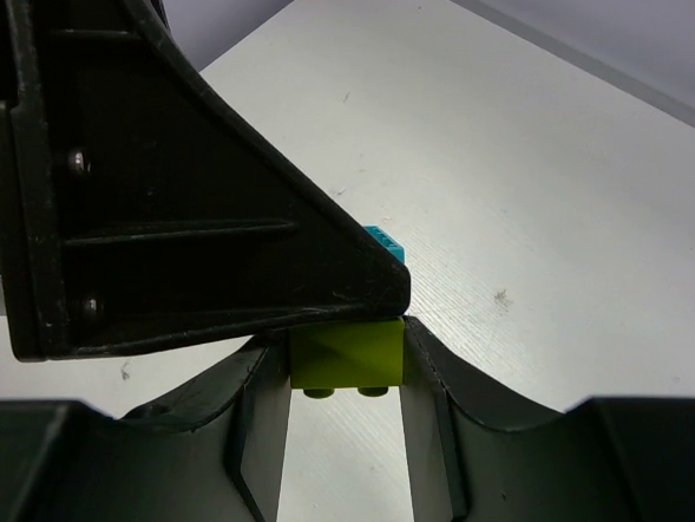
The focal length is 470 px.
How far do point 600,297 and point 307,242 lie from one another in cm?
35.8

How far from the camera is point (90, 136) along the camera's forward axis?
0.295 ft

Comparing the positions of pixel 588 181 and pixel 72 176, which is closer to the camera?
pixel 72 176

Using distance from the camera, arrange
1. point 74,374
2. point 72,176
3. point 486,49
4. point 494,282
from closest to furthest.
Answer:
point 72,176
point 494,282
point 74,374
point 486,49

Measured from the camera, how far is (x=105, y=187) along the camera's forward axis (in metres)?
0.094

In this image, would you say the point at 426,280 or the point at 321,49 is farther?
the point at 321,49

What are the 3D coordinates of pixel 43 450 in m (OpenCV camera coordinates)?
(-0.023, 0.014, 0.034)

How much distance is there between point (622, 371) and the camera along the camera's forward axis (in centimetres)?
36.1

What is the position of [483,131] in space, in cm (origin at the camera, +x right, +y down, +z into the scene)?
(14.0, -13.4, 48.0)

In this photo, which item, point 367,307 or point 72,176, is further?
point 367,307

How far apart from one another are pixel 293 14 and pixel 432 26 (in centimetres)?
19.1

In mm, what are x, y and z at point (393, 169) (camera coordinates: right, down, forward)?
(47, -94, 480)

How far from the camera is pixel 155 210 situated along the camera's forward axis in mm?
98

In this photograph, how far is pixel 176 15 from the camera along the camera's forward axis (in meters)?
0.591

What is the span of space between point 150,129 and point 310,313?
0.176ft

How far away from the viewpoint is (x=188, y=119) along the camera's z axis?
0.095 meters

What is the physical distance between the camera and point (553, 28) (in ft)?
1.727

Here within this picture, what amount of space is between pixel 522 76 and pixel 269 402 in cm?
50.3

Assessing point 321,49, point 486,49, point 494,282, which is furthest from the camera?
point 321,49

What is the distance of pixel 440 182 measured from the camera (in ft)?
1.521

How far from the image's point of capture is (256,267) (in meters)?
0.108

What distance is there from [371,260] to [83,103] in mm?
69

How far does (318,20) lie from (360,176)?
0.259 metres
